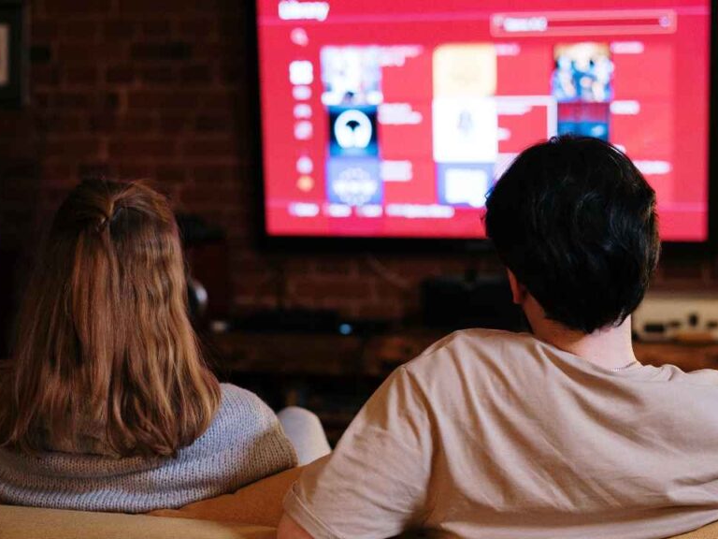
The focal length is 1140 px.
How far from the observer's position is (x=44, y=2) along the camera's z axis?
14.7 feet

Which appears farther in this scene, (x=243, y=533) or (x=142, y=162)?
(x=142, y=162)

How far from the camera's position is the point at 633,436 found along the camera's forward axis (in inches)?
51.3

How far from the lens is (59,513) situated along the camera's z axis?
1.35 meters

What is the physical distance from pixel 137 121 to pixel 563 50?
5.47 ft

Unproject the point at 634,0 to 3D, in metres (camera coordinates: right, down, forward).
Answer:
(0.91, -0.89, 3.77)

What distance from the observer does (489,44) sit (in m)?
3.93

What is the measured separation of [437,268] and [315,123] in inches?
27.3

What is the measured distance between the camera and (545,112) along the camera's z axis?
3911 millimetres

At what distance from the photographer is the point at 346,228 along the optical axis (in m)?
4.18

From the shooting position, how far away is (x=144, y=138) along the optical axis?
445cm

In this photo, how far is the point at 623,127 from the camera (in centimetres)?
385

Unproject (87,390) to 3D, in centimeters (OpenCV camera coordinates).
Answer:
(-37, 16, 154)

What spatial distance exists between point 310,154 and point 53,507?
270cm

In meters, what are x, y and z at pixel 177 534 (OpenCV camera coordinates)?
(-0.20, 0.30, 1.28)

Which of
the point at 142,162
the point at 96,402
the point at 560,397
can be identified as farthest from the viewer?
the point at 142,162

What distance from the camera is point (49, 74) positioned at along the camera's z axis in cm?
451

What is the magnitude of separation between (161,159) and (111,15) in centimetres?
59

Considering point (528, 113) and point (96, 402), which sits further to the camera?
point (528, 113)

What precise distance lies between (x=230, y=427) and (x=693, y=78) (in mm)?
2675

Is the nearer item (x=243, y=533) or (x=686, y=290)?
(x=243, y=533)

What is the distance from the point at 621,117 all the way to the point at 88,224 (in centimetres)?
265

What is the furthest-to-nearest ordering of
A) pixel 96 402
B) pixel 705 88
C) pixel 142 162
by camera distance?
1. pixel 142 162
2. pixel 705 88
3. pixel 96 402
